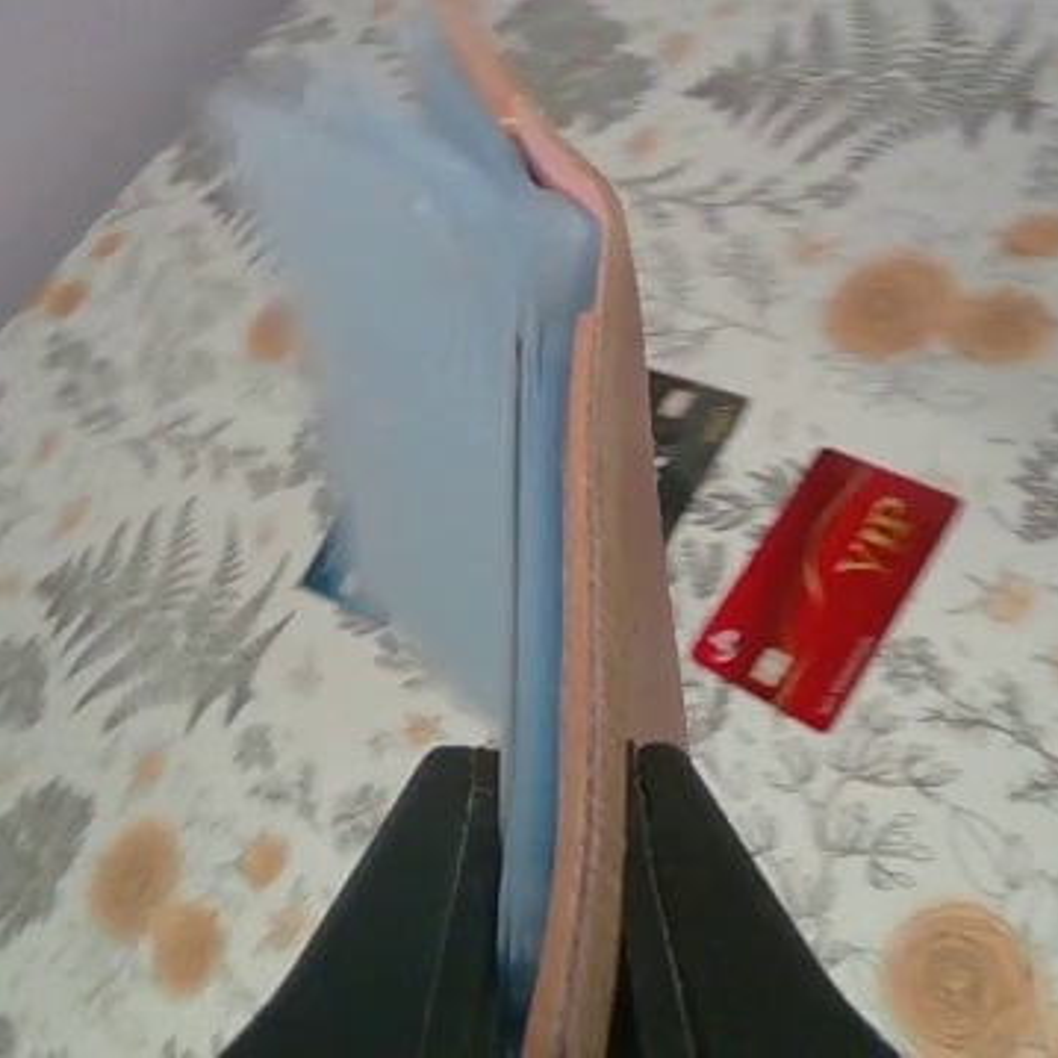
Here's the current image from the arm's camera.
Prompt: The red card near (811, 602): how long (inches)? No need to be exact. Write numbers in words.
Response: Three inches.

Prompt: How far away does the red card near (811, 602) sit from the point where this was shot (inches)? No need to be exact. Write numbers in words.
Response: Sixteen inches.

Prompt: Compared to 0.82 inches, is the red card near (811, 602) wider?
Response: Yes.

